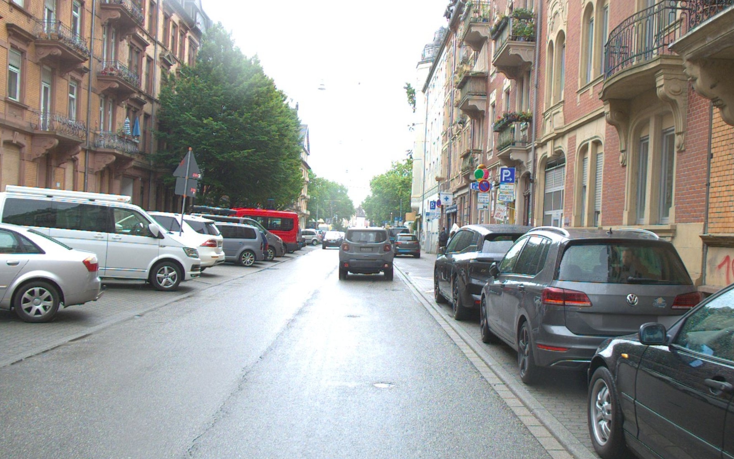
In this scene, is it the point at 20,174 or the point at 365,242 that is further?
the point at 20,174

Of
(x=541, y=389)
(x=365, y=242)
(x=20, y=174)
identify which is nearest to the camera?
(x=541, y=389)

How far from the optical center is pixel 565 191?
19.4 meters

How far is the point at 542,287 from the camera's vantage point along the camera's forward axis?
6.49 m

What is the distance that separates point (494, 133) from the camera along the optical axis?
30.5 meters

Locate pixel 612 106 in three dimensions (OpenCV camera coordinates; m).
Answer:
(5.31, -2.53, 14.48)

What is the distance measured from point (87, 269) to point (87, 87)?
26.5 m

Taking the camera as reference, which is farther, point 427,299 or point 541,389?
point 427,299

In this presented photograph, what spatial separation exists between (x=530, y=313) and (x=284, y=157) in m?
42.9

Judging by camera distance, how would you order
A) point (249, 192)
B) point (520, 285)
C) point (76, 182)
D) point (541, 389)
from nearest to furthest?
point (541, 389)
point (520, 285)
point (76, 182)
point (249, 192)

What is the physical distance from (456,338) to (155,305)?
20.9ft

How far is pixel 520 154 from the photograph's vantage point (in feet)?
79.0

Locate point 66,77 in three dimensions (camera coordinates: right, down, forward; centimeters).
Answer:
(-1409, -676, 3185)

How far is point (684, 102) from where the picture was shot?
11.9m

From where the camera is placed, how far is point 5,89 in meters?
26.6

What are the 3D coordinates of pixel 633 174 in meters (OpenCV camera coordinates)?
(5.69, -1.12, 14.30)

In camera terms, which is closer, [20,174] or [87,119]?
[20,174]

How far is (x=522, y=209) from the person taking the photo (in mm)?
25112

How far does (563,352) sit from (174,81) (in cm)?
3881

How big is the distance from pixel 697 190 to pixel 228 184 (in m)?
36.6

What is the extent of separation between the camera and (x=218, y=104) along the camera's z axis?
41.5 meters

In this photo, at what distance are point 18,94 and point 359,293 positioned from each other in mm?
19381

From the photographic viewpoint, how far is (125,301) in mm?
13606
